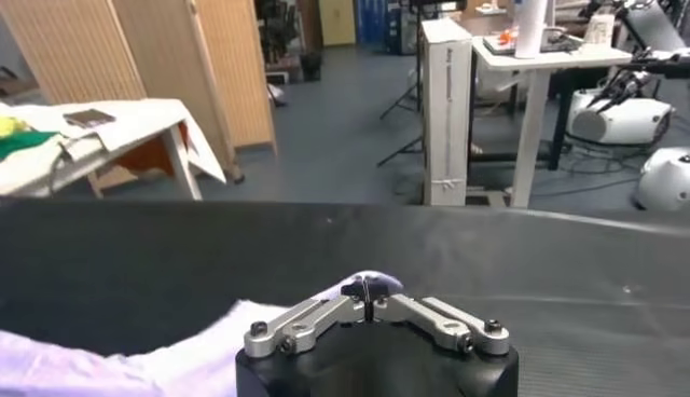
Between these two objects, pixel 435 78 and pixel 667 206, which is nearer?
pixel 435 78

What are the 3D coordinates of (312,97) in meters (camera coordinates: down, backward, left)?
(-1.199, -3.995, 0.395)

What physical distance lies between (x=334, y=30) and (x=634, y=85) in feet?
20.89

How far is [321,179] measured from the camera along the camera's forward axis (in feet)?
7.43

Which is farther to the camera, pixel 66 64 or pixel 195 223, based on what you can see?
pixel 66 64

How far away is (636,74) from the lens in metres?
1.51

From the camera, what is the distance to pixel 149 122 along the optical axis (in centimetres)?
96.1

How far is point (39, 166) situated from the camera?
720mm

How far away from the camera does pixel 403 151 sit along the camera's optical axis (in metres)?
2.23

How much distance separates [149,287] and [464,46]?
92.9 cm

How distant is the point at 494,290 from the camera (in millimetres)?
303

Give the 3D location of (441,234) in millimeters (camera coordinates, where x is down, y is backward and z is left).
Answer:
(32, -374, -99)

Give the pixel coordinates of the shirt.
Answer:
(217, 336)

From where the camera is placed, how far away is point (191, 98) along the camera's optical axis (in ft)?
6.82

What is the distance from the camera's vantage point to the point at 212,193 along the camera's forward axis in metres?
2.25

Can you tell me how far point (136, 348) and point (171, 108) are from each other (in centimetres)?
92.0

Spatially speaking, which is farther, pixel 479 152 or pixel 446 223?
pixel 479 152

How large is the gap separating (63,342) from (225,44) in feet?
7.31
